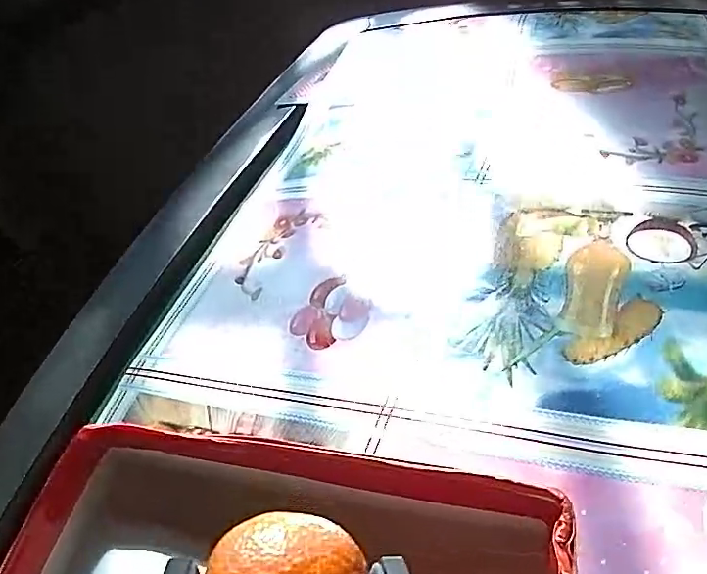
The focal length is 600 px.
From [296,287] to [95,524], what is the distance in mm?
152

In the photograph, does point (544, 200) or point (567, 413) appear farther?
point (544, 200)

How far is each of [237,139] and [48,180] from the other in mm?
1597

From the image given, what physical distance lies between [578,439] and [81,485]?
203 mm

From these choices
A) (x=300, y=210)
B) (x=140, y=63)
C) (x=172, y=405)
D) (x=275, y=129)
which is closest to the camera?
(x=172, y=405)

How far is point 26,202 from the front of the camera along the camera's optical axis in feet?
5.505

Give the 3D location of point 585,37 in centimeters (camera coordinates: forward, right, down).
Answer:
(39.2, 16.9, -18.8)

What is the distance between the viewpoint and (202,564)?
200mm

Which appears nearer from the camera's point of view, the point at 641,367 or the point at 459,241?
the point at 641,367

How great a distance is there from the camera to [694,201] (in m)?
0.259

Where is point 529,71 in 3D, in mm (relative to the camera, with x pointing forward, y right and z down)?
(386, 121, -152)

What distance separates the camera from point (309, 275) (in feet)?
1.018

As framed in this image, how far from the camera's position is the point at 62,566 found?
0.212m

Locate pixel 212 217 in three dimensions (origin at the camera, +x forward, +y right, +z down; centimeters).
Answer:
(38.4, -9.0, -4.7)

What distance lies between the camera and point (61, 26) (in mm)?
1448

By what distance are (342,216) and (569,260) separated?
133 millimetres

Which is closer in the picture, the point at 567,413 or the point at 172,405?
the point at 567,413

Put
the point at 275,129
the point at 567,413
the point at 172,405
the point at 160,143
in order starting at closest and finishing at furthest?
the point at 567,413
the point at 172,405
the point at 275,129
the point at 160,143

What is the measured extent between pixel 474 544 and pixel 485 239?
0.154 m

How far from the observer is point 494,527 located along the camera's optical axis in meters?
0.170

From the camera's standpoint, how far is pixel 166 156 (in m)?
1.634

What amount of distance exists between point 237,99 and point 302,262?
49.48 inches

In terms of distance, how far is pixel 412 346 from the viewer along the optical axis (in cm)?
25.0
